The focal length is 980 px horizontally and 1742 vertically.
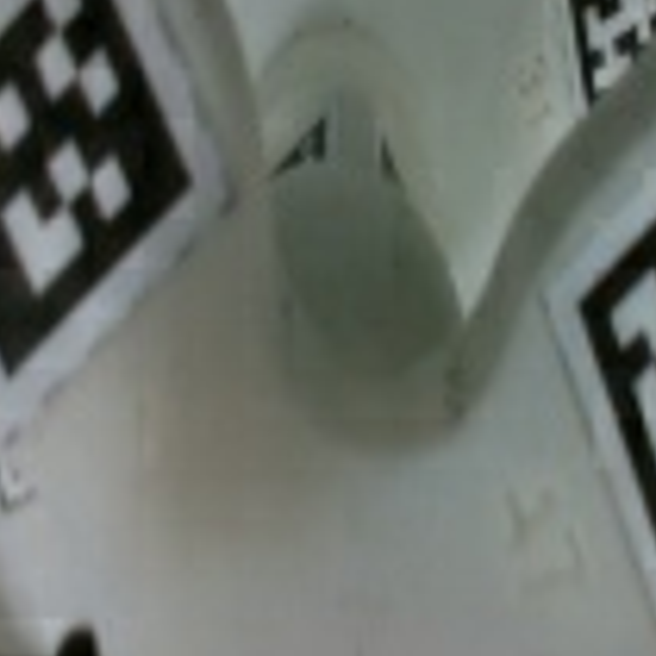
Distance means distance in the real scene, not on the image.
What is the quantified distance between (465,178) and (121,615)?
11.3 centimetres

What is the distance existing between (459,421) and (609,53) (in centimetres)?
11.1

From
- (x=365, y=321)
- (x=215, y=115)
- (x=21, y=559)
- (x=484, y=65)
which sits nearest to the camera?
(x=215, y=115)

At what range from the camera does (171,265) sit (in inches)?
3.55

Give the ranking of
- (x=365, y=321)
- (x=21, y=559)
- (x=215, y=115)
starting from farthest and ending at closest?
(x=21, y=559)
(x=365, y=321)
(x=215, y=115)

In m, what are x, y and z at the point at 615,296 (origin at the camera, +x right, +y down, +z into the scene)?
(0.027, -0.002, 0.090)

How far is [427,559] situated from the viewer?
95mm

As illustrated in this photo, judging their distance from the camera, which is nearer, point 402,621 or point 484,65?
point 402,621

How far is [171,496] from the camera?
0.094 m

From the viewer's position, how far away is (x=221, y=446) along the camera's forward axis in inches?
3.68

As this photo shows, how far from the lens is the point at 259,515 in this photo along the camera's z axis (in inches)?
3.72

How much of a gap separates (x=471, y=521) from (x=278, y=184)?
0.056m

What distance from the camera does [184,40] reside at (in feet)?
0.282

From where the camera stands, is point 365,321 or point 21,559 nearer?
point 365,321

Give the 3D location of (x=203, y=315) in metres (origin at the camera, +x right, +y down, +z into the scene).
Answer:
(-0.011, -0.001, 0.091)

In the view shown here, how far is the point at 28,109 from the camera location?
8.8 centimetres

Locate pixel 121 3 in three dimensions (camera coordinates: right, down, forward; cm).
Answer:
(-1.7, -1.6, 8.5)

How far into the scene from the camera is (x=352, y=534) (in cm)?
9.5

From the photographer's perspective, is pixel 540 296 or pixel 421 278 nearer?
pixel 540 296

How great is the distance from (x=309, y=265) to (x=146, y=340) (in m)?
0.036

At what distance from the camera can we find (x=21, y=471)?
0.094m
